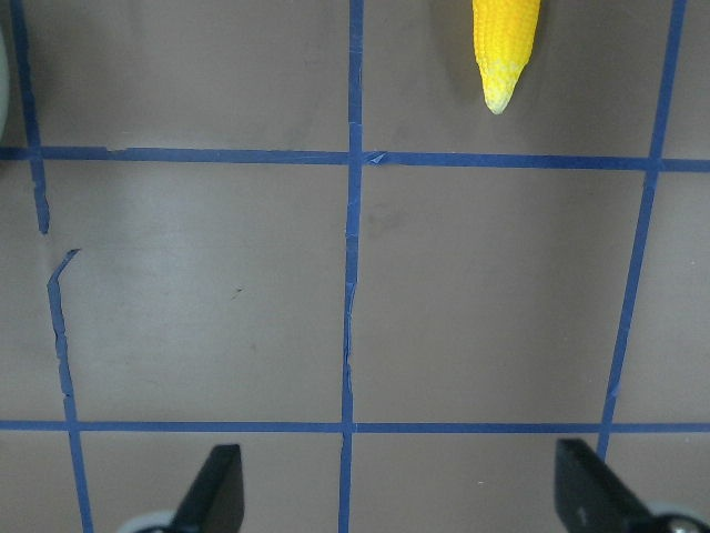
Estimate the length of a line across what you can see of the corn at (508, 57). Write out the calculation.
Actual span ~ 3.5 cm
Endpoints: (476, 57), (529, 57)
Span in pixels = 529 - 476 = 53 px
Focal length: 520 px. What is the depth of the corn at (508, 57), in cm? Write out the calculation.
Depth = focal length * actual span / span in pixels = 520 * 3.5 / 53 = 34.3 cm
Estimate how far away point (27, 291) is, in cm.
41.7
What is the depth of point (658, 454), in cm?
47.7
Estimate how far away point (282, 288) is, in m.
0.42
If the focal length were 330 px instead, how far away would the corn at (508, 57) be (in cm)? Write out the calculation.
Depth = focal length * actual span / span in pixels = 330 * 3.5 / 53 = 21.8 cm
